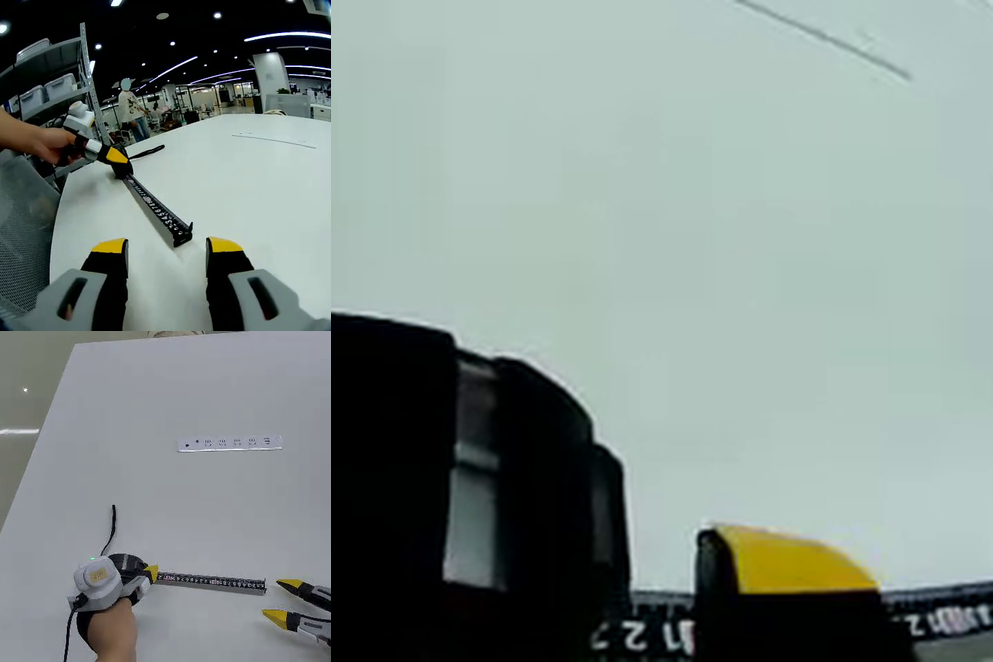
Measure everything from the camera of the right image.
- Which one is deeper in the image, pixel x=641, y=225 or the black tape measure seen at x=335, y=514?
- Pixel x=641, y=225.
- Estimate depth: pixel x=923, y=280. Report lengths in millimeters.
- Roughly 335 mm.
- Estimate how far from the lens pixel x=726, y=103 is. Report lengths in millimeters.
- Roughly 337 mm.
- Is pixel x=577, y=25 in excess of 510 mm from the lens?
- No.
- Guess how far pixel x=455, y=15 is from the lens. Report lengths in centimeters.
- Roughly 27.3 cm.
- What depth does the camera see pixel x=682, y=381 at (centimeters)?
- Roughly 21.8 cm.
